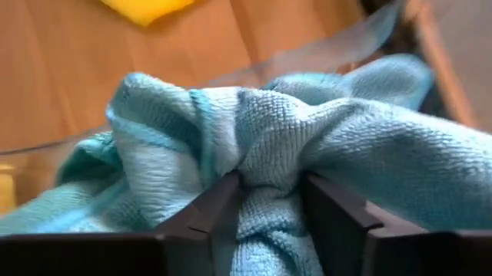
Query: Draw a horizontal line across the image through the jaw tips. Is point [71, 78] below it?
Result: no
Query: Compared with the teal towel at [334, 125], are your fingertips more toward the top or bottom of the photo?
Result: bottom
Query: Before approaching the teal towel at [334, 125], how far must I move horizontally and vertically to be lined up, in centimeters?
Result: 2.0 centimeters to the right; 2.9 centimeters up
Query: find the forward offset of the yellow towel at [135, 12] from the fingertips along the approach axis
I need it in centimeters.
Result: 11.2 centimeters
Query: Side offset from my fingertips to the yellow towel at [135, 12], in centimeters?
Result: 9.8 centimeters to the left
